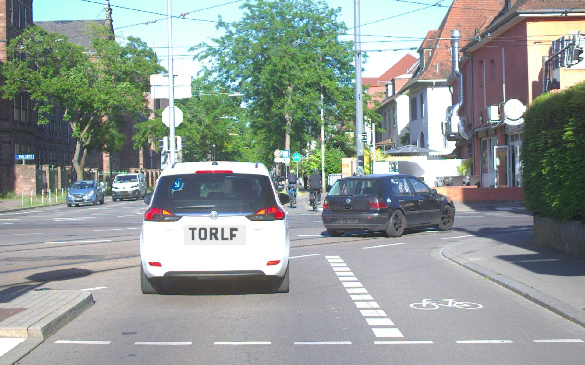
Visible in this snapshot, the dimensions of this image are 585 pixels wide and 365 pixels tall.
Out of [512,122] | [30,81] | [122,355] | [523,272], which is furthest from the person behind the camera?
[30,81]

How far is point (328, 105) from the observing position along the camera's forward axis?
77.6 meters

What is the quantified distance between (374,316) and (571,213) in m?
6.14

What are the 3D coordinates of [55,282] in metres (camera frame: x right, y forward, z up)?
(-3.25, 14.43, -1.43)

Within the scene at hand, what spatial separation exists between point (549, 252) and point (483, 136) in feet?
119

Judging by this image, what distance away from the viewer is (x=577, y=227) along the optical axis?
16.0m

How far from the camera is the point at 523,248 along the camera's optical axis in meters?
18.1

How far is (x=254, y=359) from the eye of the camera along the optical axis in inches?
334

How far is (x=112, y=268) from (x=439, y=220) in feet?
31.4

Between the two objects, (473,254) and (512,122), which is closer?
(473,254)

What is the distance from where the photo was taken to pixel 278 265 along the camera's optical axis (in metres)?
11.8

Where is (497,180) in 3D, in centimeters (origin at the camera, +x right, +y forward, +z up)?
(1010, 5089, -7)

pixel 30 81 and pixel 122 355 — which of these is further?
pixel 30 81

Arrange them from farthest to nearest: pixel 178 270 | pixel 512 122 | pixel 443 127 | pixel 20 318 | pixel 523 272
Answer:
1. pixel 443 127
2. pixel 512 122
3. pixel 523 272
4. pixel 178 270
5. pixel 20 318

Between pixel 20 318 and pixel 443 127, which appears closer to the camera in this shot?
pixel 20 318

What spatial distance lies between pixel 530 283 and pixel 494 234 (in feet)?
32.1

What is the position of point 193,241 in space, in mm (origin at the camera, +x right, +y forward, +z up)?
(-1093, 11764, -710)

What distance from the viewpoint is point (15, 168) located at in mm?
79173

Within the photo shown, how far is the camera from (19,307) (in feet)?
35.2

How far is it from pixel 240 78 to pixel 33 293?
66259 millimetres

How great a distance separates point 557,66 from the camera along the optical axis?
3955 centimetres

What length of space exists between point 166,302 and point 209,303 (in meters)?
0.51

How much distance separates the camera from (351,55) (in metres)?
77.3
